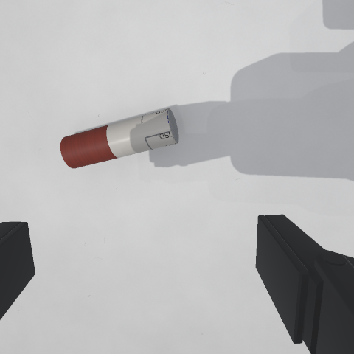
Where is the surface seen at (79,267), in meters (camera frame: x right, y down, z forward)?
(-0.074, 0.069, 0.239)

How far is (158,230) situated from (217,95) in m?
0.099

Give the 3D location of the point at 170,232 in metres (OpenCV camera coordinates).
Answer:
(-0.004, 0.039, 0.216)

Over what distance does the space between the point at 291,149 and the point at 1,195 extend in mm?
205

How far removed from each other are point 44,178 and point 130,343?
14.9 cm

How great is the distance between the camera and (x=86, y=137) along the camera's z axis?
18.5cm

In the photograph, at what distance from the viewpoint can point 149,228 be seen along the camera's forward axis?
21.8 centimetres

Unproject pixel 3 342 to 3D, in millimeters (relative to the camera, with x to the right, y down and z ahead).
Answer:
(-157, 149, 279)

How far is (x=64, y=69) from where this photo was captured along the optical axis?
0.635ft

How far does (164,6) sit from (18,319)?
0.886 ft

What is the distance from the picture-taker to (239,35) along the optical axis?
0.171 meters

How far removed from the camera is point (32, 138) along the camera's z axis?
8.34 inches

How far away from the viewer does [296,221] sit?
0.198 m

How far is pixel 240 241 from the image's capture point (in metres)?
0.209

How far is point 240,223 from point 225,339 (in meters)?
0.097

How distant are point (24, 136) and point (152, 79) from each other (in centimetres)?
9.9

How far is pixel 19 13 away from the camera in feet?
0.616

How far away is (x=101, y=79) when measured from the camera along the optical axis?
19.2 cm
